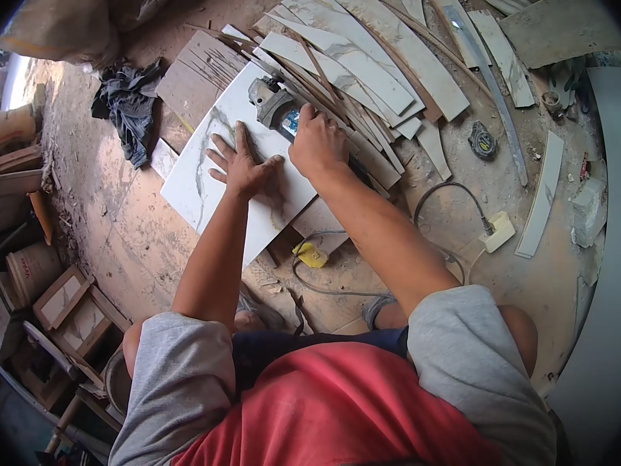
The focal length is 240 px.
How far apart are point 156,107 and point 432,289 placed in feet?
2.451

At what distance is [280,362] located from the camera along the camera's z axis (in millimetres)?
315

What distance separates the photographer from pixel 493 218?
49.8cm

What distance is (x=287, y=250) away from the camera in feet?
2.069

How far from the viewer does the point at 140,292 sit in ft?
2.549

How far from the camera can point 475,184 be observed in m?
0.504

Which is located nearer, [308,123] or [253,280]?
[308,123]

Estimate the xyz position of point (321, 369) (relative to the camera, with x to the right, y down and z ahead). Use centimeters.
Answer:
(1.3, 16.2, 25.1)

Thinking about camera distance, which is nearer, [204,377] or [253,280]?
[204,377]

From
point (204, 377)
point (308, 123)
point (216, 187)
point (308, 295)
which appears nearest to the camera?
point (204, 377)

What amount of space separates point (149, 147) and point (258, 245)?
0.444m

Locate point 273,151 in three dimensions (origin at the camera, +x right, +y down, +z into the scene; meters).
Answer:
(-0.074, -0.163, 0.458)

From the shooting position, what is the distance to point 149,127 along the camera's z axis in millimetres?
511

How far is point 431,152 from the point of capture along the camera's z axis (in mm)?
469

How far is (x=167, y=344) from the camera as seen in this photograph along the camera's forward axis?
21.3cm

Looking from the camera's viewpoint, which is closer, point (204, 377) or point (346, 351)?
point (204, 377)

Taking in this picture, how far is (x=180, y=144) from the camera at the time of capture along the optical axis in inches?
21.70

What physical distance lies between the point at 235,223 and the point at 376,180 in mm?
290

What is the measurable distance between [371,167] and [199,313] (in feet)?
1.364

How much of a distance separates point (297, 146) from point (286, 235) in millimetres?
295

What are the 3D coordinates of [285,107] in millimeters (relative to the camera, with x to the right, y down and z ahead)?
(-42, -208, 357)

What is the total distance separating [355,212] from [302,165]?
0.116 metres

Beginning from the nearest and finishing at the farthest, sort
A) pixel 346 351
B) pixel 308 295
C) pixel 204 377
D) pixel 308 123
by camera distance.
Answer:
1. pixel 204 377
2. pixel 346 351
3. pixel 308 123
4. pixel 308 295
